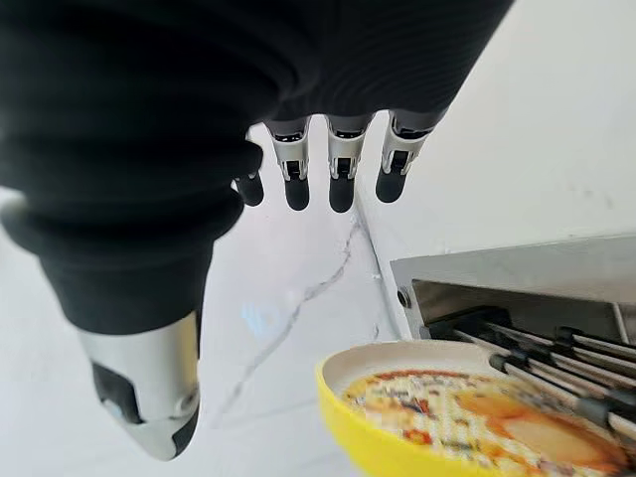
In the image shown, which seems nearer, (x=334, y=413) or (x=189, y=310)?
(x=189, y=310)

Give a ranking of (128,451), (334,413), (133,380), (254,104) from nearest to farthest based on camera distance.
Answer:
(254,104) → (133,380) → (334,413) → (128,451)

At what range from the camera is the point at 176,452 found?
106mm

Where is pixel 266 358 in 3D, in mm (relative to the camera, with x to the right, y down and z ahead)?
(-63, 183, 558)

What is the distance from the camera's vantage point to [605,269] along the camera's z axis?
0.377ft

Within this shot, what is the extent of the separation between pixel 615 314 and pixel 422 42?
0.629 ft

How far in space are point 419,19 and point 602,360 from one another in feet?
0.563

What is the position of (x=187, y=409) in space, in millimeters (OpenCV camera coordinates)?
(-35, 47, 96)

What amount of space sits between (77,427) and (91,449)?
4.2cm

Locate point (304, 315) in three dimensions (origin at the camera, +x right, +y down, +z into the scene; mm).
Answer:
(4, 108, 558)

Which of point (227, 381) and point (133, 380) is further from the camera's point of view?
point (227, 381)

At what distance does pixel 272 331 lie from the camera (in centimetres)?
55.8

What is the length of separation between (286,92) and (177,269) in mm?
46

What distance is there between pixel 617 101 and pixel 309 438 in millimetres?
586

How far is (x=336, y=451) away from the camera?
21.82 inches

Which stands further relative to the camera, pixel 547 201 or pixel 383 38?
pixel 547 201

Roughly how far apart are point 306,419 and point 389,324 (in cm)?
22.2

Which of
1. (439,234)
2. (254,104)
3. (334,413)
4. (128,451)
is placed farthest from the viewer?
(128,451)

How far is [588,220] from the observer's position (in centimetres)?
17.0

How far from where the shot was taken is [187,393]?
0.093 m

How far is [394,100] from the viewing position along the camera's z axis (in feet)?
0.296

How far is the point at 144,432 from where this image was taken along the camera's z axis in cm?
9.5

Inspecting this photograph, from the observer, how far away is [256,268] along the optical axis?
560 millimetres
